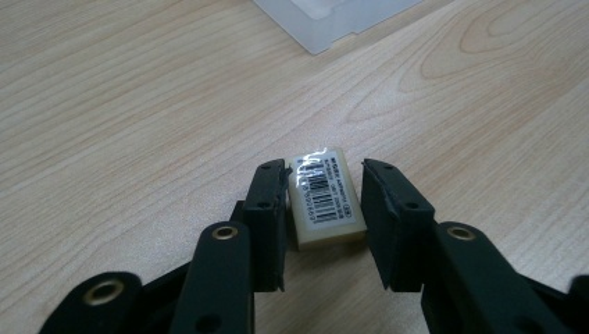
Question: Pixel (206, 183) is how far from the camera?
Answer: about 11.9 centimetres

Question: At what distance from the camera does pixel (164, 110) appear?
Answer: about 13.6 centimetres

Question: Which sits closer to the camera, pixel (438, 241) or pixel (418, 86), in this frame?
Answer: pixel (438, 241)

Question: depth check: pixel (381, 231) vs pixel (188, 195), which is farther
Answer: pixel (188, 195)

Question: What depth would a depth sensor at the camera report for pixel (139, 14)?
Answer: about 17.0 centimetres

